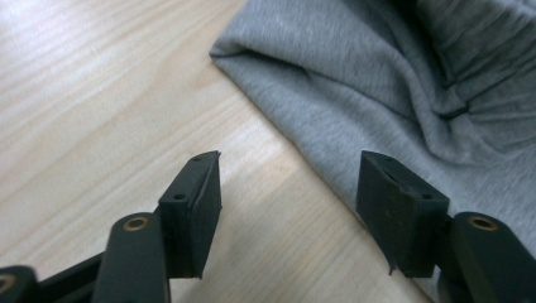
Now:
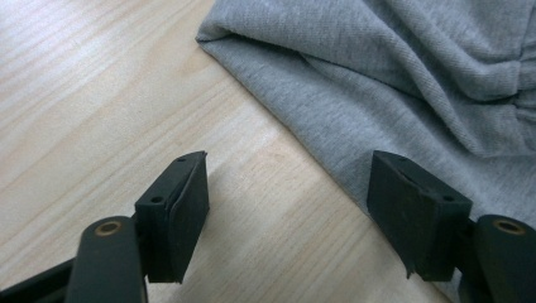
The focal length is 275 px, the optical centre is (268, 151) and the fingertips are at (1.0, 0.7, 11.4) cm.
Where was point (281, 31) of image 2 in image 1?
[296, 47]
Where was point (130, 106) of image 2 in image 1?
[145, 115]
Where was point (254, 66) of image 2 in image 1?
[264, 83]
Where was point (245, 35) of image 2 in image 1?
[260, 52]
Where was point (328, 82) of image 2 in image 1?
[330, 102]
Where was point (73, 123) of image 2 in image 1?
[90, 128]
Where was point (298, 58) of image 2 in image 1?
[305, 78]
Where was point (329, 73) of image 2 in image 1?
[333, 93]
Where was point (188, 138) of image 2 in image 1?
[200, 148]
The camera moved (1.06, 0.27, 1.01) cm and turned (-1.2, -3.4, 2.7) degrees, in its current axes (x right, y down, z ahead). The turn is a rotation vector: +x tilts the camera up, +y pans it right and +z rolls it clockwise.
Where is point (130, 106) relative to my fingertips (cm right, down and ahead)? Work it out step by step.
In image 1: (145, 115)
Lens distortion: small
With the camera's turn undone = (145, 115) rotated by (1.2, 3.4, -2.7) degrees = (162, 115)
Disparity in x = 162 − 130 = 32 px
Pixels from centre = 162 − 268 = -106 px
Depth = (focal length × move right − pixels from centre × move ahead) / disparity = (275 × 1.06 − (-106) × 1.01) / 32 = (291.5 − (-107.06)) / 32 = 398.56 / 32 = 12.5 cm
Right of the camera = (x − centre x) × depth / focal length = (130 − 268) × 12.5 / 275 = -6.3 cm
Down from the camera = (y − centre y) × depth / focal length = (106 − 151) × 12.5 / 275 = -2.0 cm
Offset = (right, down, depth) − fingertips = (-6.3, -2.0, 12.5) − (1.0, 0.7, 11.4) = (-7.3, -2.7, 1.1) cm
Between the fingers? no
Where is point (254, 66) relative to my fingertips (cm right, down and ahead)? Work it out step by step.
In image 1: (264, 83)
Lens distortion: small
With the camera's turn undone = (264, 83) rotated by (1.2, 3.4, -2.7) degrees = (277, 77)
Disparity in x = 277 − 254 = 23 px
Pixels from centre = 277 − 268 = 9 px
Depth = (focal length × move right − pixels from centre × move ahead) / disparity = (275 × 1.06 − 9 × 1.01) / 23 = (291.5 − 9.09) / 23 = 282.41 / 23 = 12.3 cm
Right of the camera = (x − centre x) × depth / focal length = (254 − 268) × 12.3 / 275 = -0.6 cm
Down from the camera = (y − centre y) × depth / focal length = (66 − 151) × 12.3 / 275 = -3.8 cm
Offset = (right, down, depth) − fingertips = (-0.6, -3.8, 12.3) − (1.0, 0.7, 11.4) = (-1.6, -4.5, 0.9) cm
Between the fingers? no
